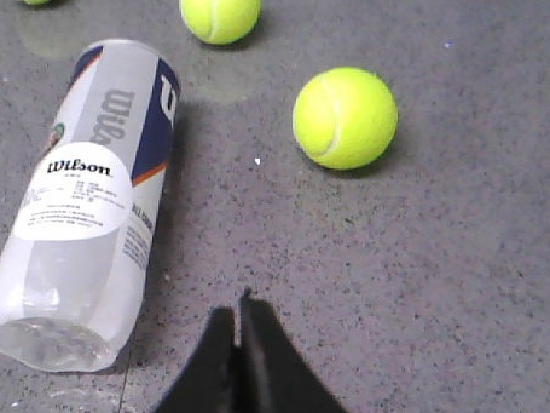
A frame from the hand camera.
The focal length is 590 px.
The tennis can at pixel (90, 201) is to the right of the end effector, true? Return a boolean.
false
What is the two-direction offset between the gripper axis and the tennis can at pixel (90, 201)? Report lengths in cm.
left 7.6 and down 4.4
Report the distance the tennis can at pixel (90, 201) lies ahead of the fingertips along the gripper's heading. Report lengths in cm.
18.4
